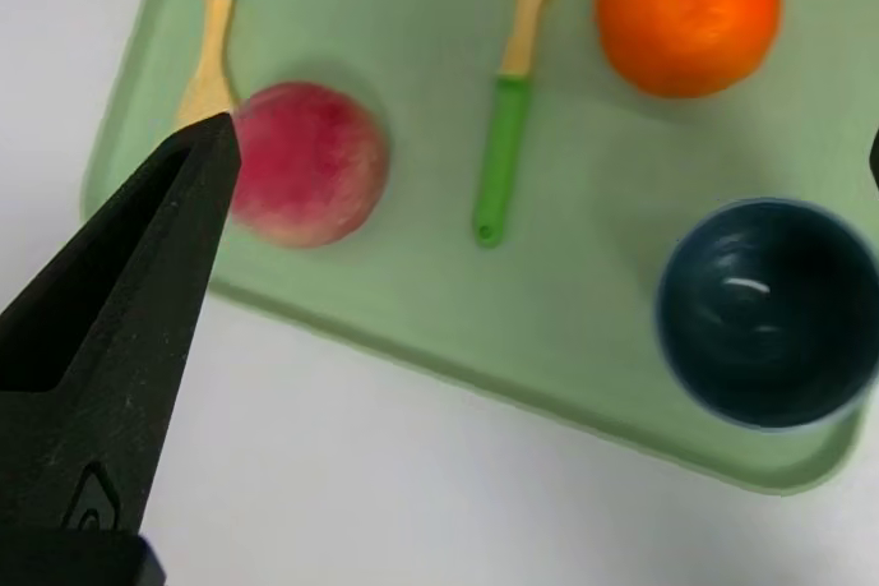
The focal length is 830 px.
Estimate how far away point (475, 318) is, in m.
0.379
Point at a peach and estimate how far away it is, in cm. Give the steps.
Position in the image: (313, 146)
Edge pixels: (306, 246), (313, 83)
Size in pixels = √((313 - 306)² + (246 - 83)²) = 163 px
Real size ≈ 7.0 cm
Depth = focal length · real size / size in pixels = 830 · 7.0 / 163 = 35.6 cm
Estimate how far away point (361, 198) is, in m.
0.356
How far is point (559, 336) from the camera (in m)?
0.369
